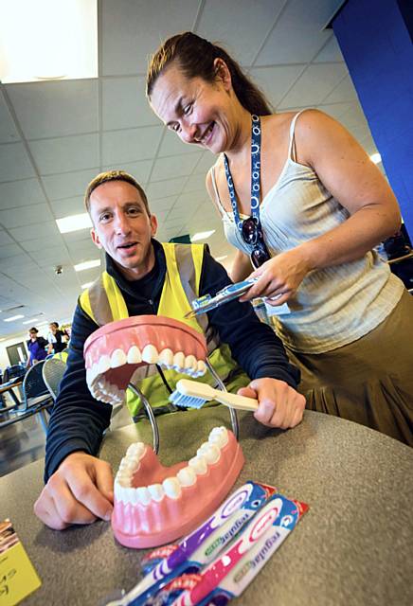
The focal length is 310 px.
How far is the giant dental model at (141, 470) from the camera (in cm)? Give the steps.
Opposite edges: (141, 316), (179, 539)
Actual size ≈ 32.5 cm
Size in pixels = √((179 - 141)² + (539 - 316)²) = 226 px
Depth = focal length · actual size / size in pixels = 310 · 32.5 / 226 = 44.6 cm
